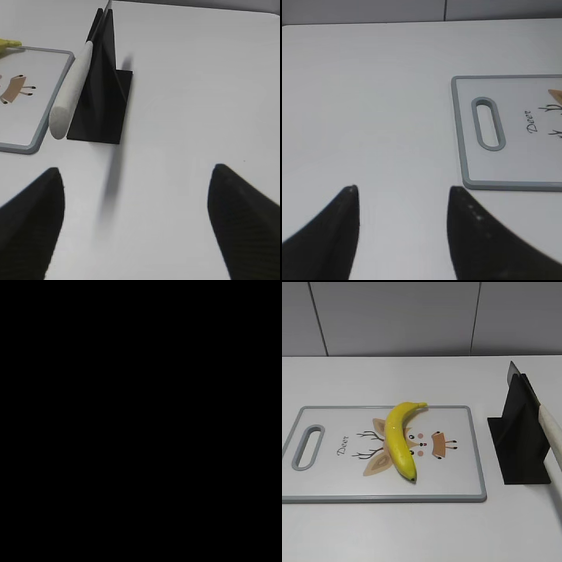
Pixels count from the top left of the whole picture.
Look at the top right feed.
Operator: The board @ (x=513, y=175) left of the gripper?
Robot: No
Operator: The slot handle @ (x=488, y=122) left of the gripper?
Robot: No
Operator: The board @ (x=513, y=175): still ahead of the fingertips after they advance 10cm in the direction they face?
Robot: Yes
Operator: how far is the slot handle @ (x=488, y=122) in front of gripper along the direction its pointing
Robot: Around 33cm forward.
